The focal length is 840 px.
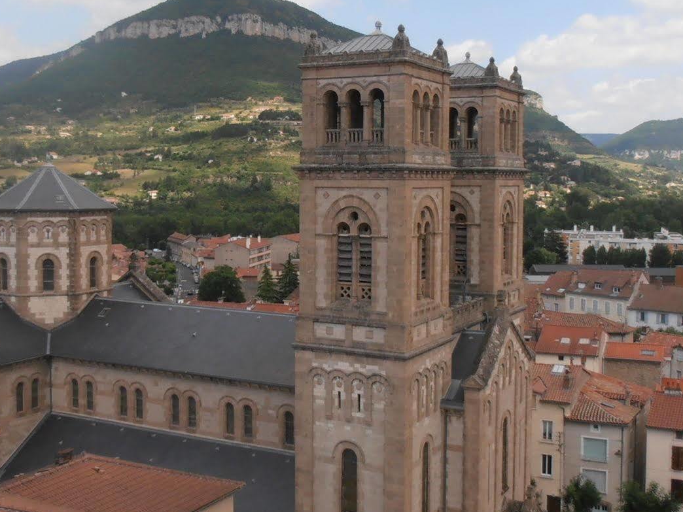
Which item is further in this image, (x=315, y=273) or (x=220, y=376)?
(x=220, y=376)

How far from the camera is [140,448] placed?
34.5 m

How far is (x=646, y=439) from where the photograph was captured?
4499 centimetres

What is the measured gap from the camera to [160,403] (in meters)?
35.1

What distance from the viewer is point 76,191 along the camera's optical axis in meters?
39.9

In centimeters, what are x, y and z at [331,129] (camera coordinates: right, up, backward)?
(-33, 418, -2755)

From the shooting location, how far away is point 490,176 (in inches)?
1300

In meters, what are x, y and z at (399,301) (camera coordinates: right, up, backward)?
(1.79, -1.38, -26.15)

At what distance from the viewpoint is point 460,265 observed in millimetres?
34135

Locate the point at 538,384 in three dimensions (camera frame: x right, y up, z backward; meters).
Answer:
(10.58, -6.85, -45.57)

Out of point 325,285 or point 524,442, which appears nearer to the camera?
point 325,285

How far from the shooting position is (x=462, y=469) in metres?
29.0

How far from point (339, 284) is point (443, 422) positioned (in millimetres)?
6200

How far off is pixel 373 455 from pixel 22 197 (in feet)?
70.8

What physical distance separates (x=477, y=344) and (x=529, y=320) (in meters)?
42.9

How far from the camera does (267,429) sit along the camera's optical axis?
1290 inches

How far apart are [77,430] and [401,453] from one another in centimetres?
1677

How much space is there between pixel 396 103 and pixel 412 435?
10410mm

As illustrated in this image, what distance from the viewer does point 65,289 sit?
39.2 metres

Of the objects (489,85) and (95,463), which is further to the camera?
(489,85)

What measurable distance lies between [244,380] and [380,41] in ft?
45.7
